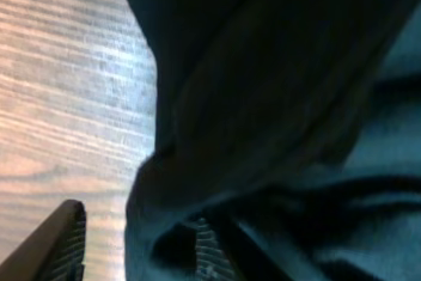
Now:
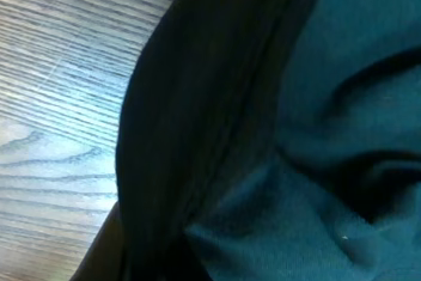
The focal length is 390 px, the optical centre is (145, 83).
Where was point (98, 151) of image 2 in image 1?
[62, 169]
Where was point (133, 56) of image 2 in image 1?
[75, 64]
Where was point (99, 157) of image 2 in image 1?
[66, 175]
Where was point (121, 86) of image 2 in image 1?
[68, 100]
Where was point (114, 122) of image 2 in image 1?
[70, 139]
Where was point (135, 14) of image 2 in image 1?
[64, 12]
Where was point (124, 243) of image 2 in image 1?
on the gripper
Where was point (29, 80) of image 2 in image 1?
out of view
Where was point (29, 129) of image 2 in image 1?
out of view
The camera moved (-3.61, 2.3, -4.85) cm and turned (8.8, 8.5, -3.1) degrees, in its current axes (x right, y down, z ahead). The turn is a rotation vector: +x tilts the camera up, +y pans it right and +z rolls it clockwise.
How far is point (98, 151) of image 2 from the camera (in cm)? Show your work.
In image 1: (62, 169)
Lens distortion: small
With the camera's turn undone = (62, 169) rotated by (-8.8, -8.5, 3.1) degrees = (-14, 234)
Parallax in x = -14 - 98 = -112 px
Pixels from centre = -14 - 145 = -159 px
Depth = (focal length * move right - pixels from centre * move ahead) / parallax = (390 * (-3.61) - (-159) * (-4.85)) / (-112) = (-1407.9 - 771.15) / (-112) = -2179.05 / (-112) = 19.5 cm
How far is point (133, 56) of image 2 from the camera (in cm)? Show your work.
In image 1: (75, 64)
Lens distortion: small
With the camera's turn undone = (75, 64) rotated by (-8.8, -8.5, 3.1) degrees = (12, 119)
Parallax in x = 12 - 133 = -121 px
Pixels from centre = 12 - 145 = -133 px
Depth = (focal length * move right - pixels from centre * move ahead) / parallax = (390 * (-3.61) - (-133) * (-4.85)) / (-121) = (-1407.9 - 645.05) / (-121) = -2052.95 / (-121) = 17.0 cm
